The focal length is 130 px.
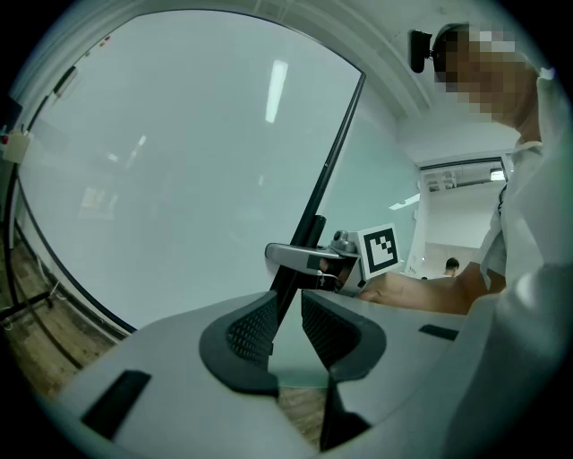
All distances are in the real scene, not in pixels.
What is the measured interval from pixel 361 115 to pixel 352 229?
1.074 meters

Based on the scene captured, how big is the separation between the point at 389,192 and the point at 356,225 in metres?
0.431

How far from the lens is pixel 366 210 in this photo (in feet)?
2.824

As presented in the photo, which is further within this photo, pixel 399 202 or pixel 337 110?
pixel 399 202

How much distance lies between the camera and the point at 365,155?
0.885 m

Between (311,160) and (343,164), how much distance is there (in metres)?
0.795

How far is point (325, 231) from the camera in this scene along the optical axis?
0.809 m

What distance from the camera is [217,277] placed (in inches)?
6.58

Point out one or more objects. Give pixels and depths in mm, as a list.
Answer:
- frame bar [328, 170]: 217 mm

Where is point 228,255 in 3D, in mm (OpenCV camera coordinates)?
(-79, 39, 173)

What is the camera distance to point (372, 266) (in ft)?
0.507

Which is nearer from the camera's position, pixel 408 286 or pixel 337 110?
pixel 408 286

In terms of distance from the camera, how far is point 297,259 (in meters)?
0.177

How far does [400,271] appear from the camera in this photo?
2.951ft

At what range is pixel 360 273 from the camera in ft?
0.519

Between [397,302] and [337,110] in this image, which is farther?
[337,110]

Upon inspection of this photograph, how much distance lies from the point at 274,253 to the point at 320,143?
0.663ft

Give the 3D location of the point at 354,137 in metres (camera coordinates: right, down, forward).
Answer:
(0.520, -0.701, 0.879)
